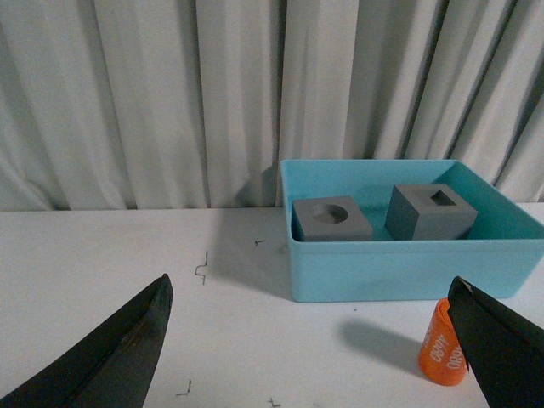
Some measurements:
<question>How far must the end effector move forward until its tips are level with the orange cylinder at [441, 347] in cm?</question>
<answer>I'd say 14 centimeters.</answer>
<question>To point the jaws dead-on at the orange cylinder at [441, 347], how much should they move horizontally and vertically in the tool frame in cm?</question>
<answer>That's 15 centimeters to the right and 21 centimeters down.</answer>
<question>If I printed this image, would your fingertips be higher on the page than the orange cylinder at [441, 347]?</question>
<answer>Yes.</answer>
